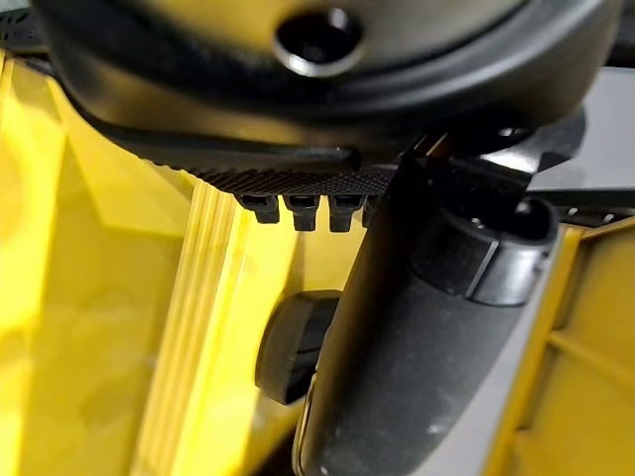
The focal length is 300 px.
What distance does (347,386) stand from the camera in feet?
0.239

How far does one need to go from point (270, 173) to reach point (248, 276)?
0.192 metres

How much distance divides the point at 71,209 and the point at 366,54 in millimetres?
587

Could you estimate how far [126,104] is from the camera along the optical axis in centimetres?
4.9

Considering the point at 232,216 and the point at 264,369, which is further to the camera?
the point at 264,369

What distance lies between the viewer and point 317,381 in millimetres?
87

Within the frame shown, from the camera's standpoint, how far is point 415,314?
0.060 metres

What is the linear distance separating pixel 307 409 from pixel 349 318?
1.71 inches

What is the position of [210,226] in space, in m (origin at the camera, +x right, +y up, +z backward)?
(-0.092, 0.018, -0.227)

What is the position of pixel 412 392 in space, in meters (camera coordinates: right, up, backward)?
(0.018, -0.031, -0.066)

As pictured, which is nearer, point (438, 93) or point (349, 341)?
point (438, 93)

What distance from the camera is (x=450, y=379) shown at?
0.208ft

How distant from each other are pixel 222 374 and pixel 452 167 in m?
0.271

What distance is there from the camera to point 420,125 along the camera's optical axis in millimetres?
49

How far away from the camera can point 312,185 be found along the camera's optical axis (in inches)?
3.42

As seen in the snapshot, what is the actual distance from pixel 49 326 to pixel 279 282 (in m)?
0.425

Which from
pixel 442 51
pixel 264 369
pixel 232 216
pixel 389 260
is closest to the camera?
pixel 442 51

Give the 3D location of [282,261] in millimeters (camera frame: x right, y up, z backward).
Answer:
(-51, -11, -303)

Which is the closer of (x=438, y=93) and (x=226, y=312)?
(x=438, y=93)

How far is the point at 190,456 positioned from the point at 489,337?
299mm

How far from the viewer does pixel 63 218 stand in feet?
1.494

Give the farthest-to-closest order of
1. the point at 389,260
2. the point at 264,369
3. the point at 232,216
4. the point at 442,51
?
the point at 264,369, the point at 232,216, the point at 389,260, the point at 442,51

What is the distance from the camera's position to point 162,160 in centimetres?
6.1
